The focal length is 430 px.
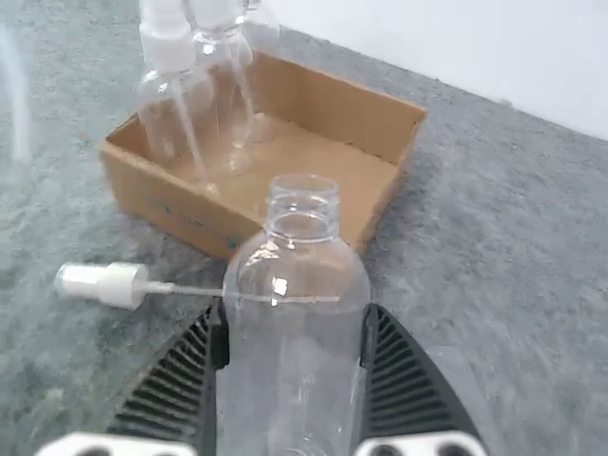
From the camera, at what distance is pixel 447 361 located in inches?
9.66

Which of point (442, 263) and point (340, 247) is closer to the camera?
point (340, 247)

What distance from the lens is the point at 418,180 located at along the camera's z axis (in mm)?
337

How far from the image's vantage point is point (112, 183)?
263mm

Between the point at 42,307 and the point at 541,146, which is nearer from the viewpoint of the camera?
the point at 42,307

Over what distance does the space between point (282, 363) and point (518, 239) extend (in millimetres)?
245

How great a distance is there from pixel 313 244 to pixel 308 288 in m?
0.013

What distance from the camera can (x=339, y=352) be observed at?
4.97 inches

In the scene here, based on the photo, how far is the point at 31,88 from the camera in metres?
0.354

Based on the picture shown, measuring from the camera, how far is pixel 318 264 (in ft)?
0.394

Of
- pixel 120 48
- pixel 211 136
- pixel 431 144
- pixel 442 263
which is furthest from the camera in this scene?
pixel 120 48

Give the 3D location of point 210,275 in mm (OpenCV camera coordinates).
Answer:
(-62, 28, 258)

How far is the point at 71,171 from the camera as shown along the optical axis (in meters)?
0.299

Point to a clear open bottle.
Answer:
(295, 286)

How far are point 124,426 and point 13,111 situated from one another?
347 mm

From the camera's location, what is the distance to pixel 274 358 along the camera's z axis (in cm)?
12.2

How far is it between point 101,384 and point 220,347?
0.430ft

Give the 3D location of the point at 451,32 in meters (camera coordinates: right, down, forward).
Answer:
(0.132, -0.187, 0.410)
